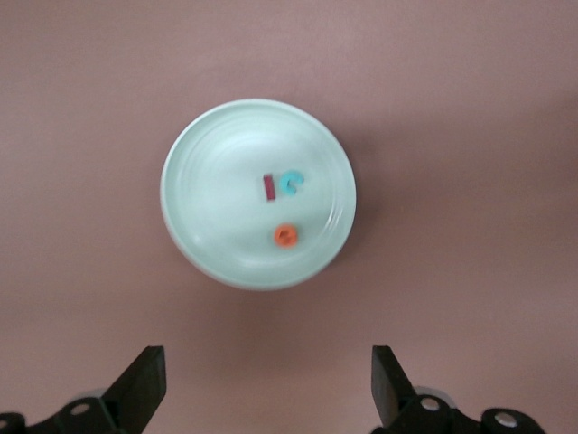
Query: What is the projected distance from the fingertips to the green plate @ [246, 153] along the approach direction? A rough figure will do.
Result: 20 cm
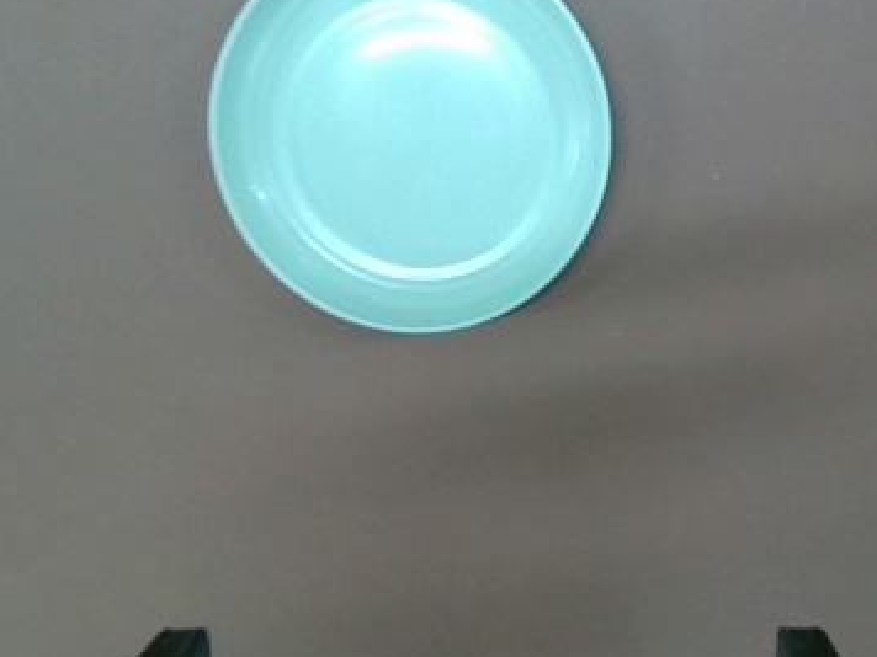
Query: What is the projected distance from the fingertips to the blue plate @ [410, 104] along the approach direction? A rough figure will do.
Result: 33 cm
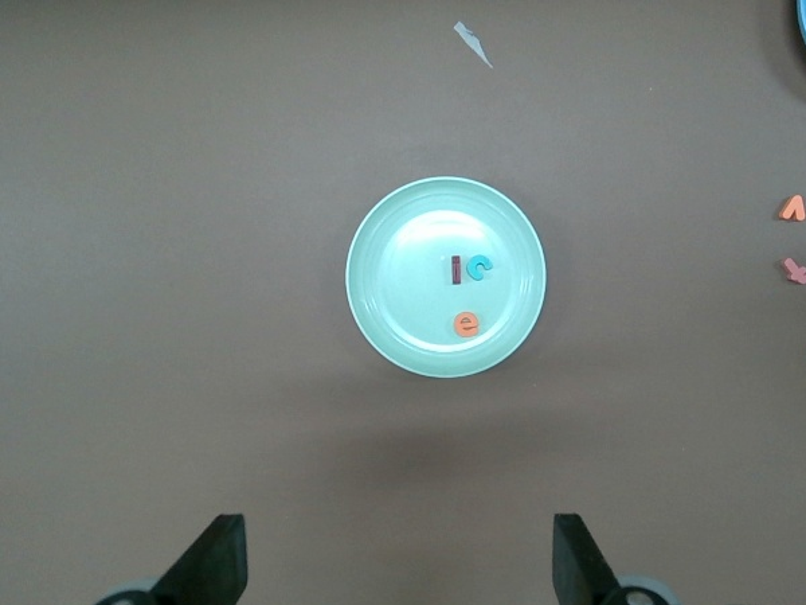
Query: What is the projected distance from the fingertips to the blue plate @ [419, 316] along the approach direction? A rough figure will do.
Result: 38 cm
